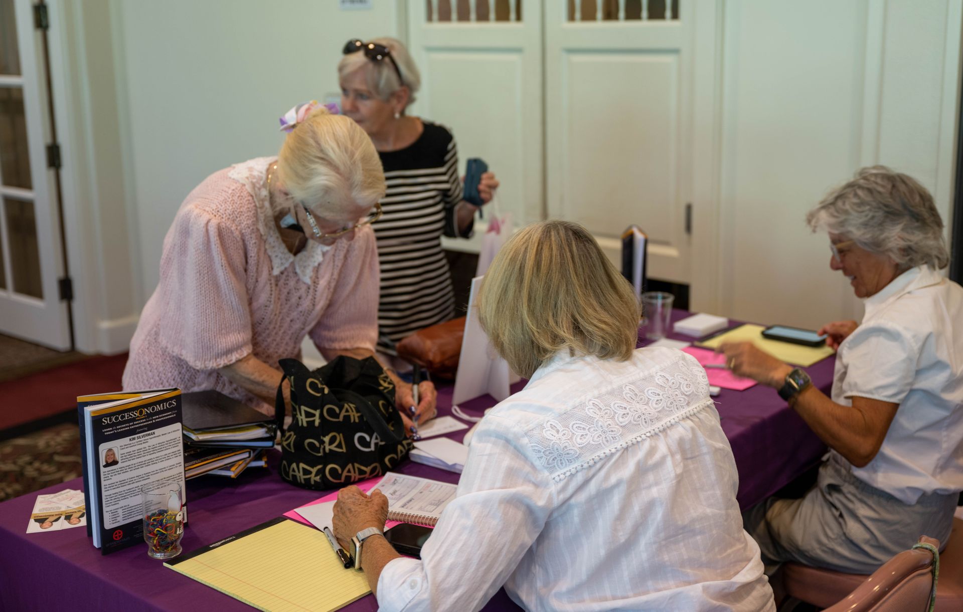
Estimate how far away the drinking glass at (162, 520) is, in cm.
156.3
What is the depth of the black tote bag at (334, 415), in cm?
181.2
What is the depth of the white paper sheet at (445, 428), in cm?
212.7
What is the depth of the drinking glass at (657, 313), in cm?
274.4
